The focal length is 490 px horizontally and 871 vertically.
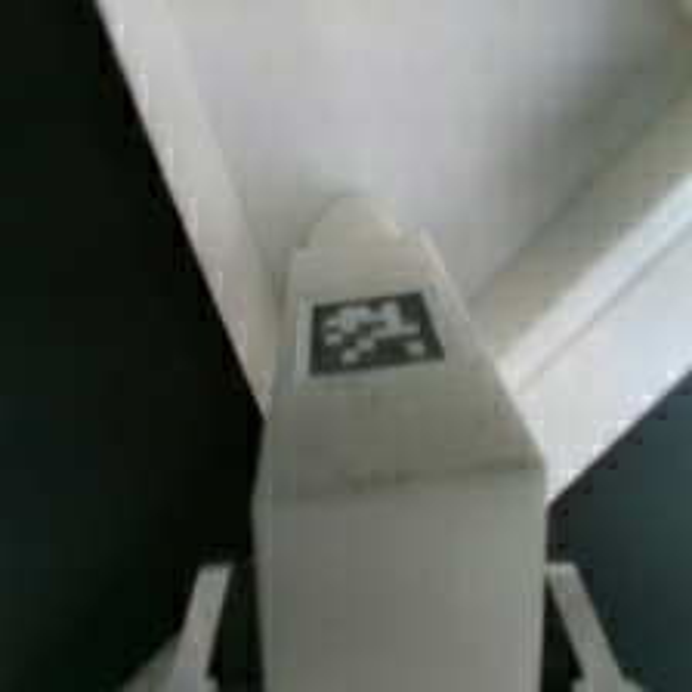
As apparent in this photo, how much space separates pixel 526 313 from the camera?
0.408 ft

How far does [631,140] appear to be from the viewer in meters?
0.140

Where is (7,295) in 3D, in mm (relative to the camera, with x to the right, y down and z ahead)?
(-93, -7, 132)

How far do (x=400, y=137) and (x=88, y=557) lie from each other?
0.382 ft

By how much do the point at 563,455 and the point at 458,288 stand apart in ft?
0.126

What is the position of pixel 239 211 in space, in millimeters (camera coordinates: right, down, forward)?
(-30, -19, 130)

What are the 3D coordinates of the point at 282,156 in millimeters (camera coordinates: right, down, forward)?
(-18, -28, 132)

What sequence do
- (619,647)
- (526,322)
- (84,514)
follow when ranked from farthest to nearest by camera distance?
(619,647)
(84,514)
(526,322)

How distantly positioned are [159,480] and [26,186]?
5.7 centimetres

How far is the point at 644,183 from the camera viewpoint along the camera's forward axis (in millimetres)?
126

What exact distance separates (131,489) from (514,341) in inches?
4.39

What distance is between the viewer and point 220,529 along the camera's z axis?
151 millimetres

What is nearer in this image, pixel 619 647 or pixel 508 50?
pixel 508 50

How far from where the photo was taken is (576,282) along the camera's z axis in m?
0.120

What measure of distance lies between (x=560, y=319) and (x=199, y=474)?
104 mm

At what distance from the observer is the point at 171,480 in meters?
0.146

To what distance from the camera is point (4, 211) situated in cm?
12.8

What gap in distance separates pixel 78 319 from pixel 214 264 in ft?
0.169

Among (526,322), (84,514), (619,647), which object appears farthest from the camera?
(619,647)

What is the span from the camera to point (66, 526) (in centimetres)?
14.6

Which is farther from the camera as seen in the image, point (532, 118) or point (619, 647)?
point (619, 647)

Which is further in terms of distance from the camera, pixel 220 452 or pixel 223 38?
pixel 220 452

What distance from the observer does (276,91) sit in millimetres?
128
